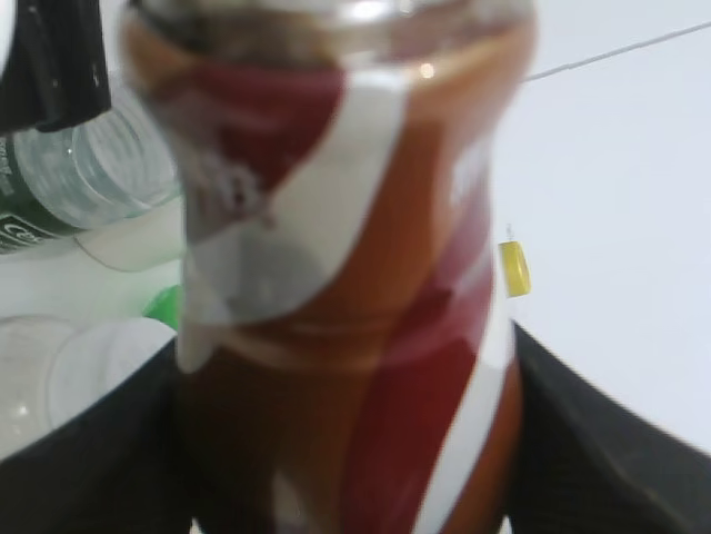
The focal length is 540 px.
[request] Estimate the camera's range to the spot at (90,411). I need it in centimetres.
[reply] Approximately 8.4 centimetres.
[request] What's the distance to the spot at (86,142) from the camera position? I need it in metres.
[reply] Approximately 0.202 metres.
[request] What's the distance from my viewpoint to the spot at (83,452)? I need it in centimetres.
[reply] Approximately 7.2 centimetres.
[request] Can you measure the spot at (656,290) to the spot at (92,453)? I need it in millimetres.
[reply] Roughly 467 millimetres.
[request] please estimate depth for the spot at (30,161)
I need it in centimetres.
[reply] I'd estimate 20.9 centimetres.
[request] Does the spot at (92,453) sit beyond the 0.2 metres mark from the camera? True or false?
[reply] false
